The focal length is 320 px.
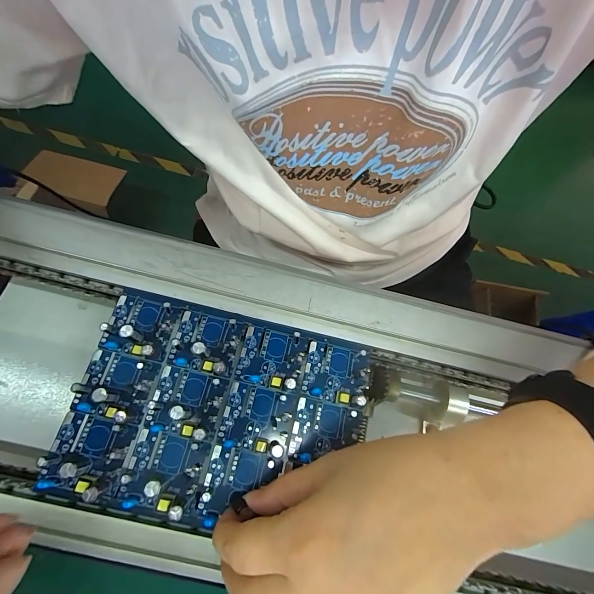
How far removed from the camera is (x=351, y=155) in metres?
0.222

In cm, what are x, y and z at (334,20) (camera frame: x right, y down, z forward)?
(1.9, -14.0, 16.1)

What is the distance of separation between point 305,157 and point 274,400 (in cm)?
17.5

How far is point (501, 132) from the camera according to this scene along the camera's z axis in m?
0.198

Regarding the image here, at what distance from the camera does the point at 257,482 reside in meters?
0.207

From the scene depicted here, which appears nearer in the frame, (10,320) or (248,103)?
(248,103)

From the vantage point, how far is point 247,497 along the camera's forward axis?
18.6 cm

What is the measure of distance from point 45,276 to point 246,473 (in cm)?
20.9

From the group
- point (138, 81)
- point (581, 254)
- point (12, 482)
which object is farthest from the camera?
point (581, 254)

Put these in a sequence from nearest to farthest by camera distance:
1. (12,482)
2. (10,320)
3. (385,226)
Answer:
(12,482), (385,226), (10,320)

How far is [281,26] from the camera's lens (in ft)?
0.539

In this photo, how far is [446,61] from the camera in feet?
0.507

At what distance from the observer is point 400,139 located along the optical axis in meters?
0.193

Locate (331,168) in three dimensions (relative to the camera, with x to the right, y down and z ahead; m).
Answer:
(0.025, -0.094, 0.233)

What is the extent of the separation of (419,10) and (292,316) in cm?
18.7

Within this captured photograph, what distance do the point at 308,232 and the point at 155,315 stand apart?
0.150 m

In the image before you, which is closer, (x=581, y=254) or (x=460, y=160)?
(x=460, y=160)

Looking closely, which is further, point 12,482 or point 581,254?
point 581,254

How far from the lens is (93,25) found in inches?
7.66

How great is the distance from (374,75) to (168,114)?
15.1cm

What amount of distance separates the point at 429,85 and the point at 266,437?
0.231m

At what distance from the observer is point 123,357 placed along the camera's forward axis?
0.735ft

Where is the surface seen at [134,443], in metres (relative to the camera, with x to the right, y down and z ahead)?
(-0.105, 0.095, 0.206)
